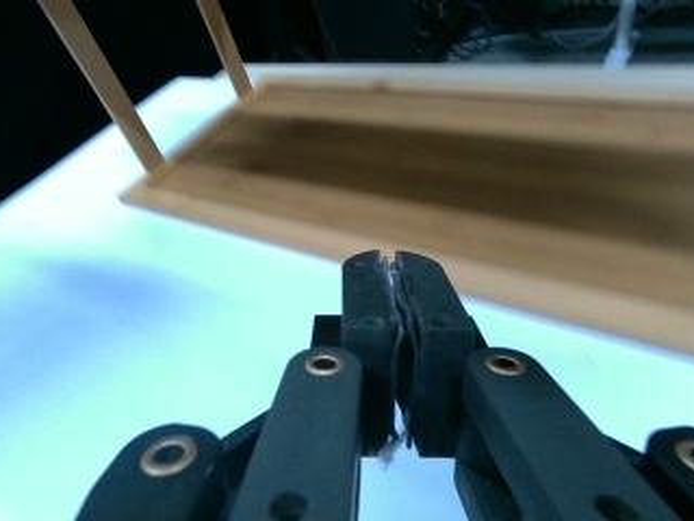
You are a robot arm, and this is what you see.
Between the spot at (415, 344) and the spot at (595, 339), the nearer to the camera turns out to be the spot at (415, 344).
Out of the spot at (389, 126) and the spot at (632, 131), the one further from the camera is the spot at (389, 126).
From the camera's viewpoint, the closer of the spot at (528, 116) and the spot at (617, 389) is the spot at (617, 389).
distance from the spot at (617, 389) to the spot at (389, 126) is roughly 0.275 metres
From the viewpoint of this photo, the spot at (5, 285) is 0.380 metres away.
